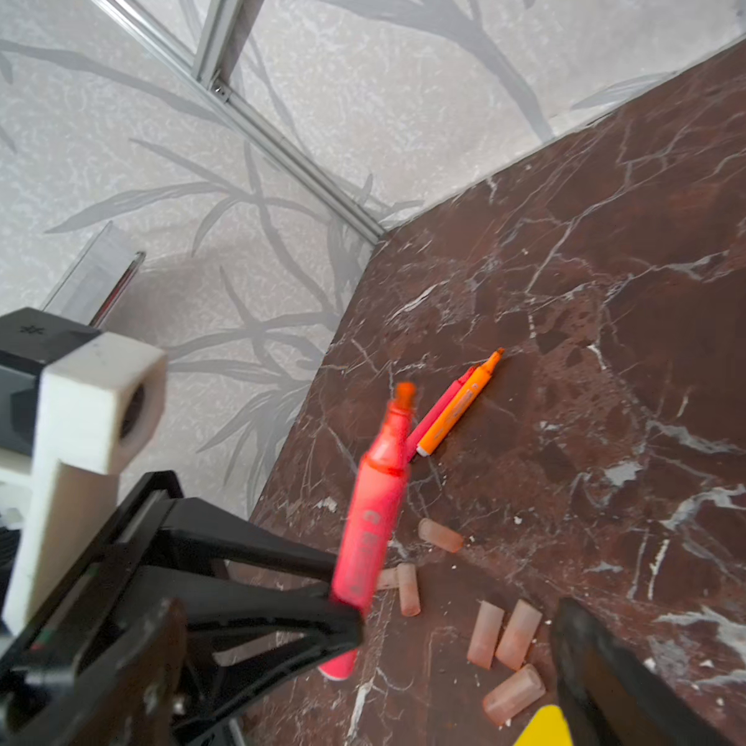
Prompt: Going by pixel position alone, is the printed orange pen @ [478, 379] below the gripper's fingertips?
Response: No

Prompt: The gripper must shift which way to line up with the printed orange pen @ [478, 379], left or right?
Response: Right

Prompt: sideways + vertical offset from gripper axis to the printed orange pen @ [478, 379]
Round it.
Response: 12 cm to the right, 10 cm down

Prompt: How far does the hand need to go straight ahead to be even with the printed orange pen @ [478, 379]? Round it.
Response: Approximately 29 cm

